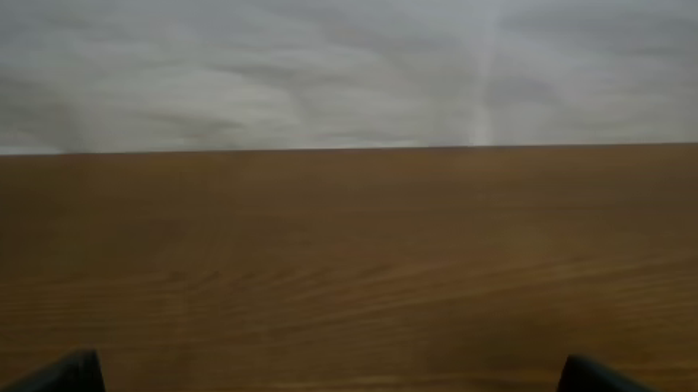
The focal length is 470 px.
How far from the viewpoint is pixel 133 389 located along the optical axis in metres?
0.291

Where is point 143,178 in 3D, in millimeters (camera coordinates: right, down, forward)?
(-245, -21, 552)

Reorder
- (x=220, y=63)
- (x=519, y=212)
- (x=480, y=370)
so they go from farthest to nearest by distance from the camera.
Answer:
(x=220, y=63) → (x=519, y=212) → (x=480, y=370)

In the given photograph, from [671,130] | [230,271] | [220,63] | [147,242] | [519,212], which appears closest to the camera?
[230,271]

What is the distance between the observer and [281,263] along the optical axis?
0.417m

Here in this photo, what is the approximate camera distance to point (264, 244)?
44.2 cm

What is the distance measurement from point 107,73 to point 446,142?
1.484ft

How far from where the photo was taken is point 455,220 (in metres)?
0.492

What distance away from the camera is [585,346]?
1.123 ft

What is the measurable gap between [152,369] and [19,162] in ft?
1.390

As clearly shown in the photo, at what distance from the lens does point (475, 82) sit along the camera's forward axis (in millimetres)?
632

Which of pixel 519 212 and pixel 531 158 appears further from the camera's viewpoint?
pixel 531 158

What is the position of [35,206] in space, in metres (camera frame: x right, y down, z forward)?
(-0.335, 0.011, 0.486)

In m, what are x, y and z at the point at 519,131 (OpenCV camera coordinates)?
(0.237, -0.089, 0.673)

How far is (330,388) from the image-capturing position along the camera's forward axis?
11.81 inches

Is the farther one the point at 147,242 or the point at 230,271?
the point at 147,242

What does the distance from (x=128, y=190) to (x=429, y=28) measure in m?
0.408

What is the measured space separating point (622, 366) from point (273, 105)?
47.0cm

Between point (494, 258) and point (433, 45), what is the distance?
0.298m

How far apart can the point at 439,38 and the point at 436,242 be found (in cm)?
28.3

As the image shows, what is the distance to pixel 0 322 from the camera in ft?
1.102

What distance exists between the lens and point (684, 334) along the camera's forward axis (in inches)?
14.08

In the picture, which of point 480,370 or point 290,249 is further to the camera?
point 290,249
